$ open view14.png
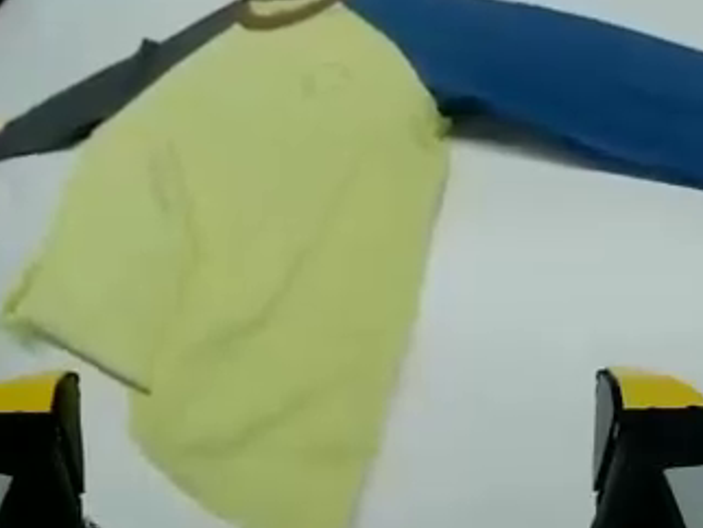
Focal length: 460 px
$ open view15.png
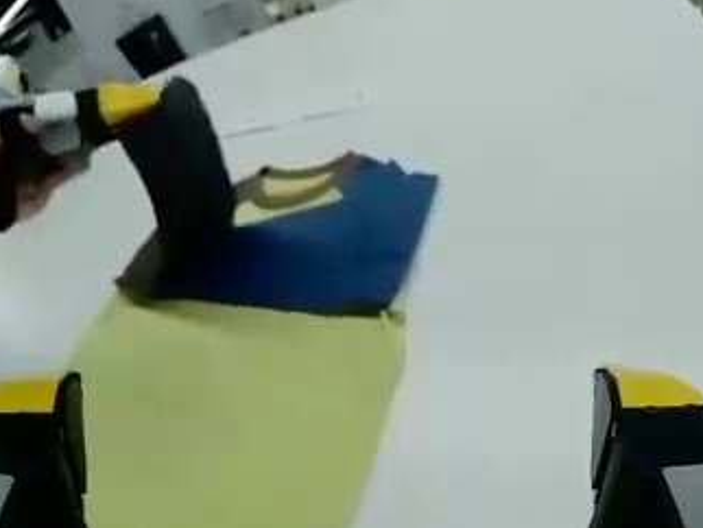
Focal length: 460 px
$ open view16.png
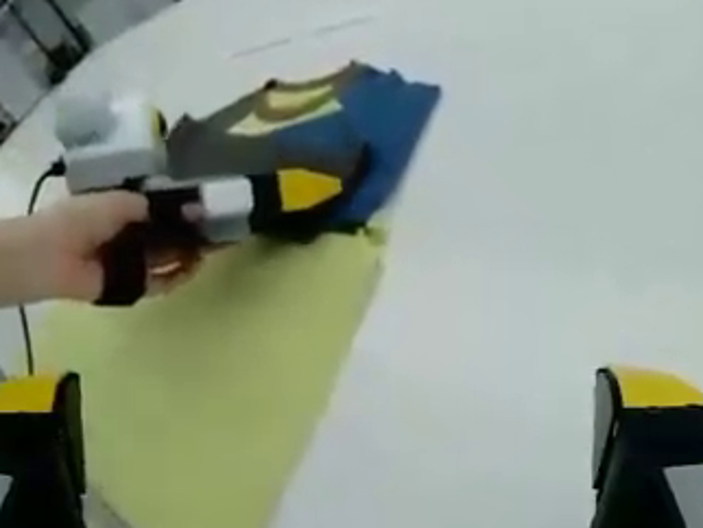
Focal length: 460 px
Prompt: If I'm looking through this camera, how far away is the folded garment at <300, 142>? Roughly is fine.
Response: 40 cm.

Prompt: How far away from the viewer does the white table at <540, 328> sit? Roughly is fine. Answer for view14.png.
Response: 20 cm.

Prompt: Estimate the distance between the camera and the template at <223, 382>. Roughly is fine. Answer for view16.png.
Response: 28 cm.

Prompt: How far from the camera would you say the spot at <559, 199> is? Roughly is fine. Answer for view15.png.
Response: 33 cm.

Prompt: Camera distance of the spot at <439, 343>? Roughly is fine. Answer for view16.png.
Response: 23 cm.

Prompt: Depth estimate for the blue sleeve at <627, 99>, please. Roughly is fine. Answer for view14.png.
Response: 22 cm.

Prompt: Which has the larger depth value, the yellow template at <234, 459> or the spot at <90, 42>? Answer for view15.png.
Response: The spot at <90, 42>.

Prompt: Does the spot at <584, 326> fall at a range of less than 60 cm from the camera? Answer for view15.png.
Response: Yes.

